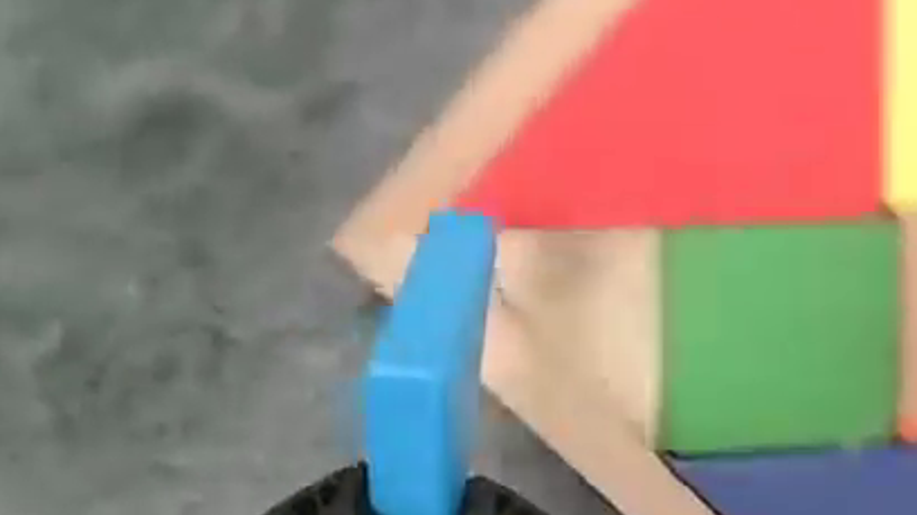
Q: If this photo were printed on thin paper, held up to a light and viewed from the back, on which side would the red triangle be: right or left?
A: Left
Q: If this image loads line by line from the bottom up, which of the green square or the red triangle appears on screen first?
A: The green square
Q: Viewed upside down, would the red triangle look higher in the photo than the green square?
A: No
